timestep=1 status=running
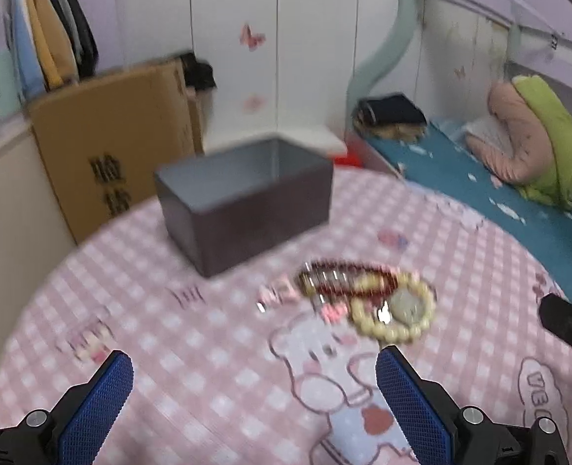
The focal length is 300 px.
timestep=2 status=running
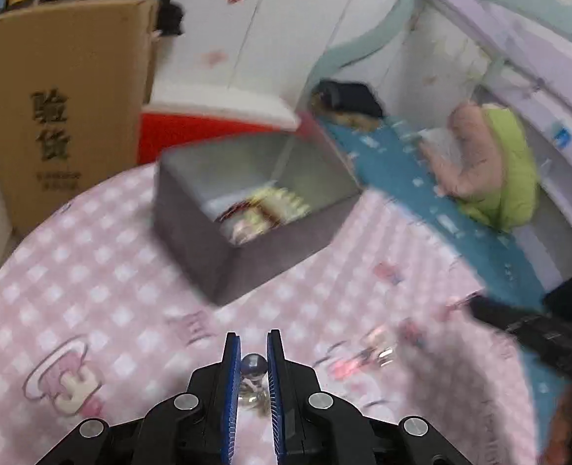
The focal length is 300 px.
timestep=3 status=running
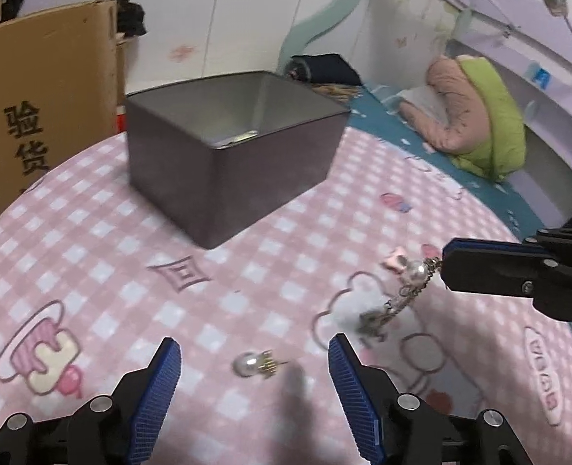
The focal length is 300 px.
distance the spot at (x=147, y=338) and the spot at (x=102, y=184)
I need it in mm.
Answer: 130
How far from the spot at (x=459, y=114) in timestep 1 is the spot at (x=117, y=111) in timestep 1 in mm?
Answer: 1867
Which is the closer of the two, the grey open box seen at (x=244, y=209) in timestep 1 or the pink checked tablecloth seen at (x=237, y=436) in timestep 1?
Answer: pink checked tablecloth
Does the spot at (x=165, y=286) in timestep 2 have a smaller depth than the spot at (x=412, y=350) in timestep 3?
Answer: no
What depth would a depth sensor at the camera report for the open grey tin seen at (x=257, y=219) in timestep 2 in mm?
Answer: 269
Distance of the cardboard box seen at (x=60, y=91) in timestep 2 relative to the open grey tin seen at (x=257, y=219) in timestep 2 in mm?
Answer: 684
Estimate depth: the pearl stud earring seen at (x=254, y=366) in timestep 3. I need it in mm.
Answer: 133
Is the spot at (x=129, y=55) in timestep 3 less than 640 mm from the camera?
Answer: no
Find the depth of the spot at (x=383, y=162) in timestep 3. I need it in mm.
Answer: 328
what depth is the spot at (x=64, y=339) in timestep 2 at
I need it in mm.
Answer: 144
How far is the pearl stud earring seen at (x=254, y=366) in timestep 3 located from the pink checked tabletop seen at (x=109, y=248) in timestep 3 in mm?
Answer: 108
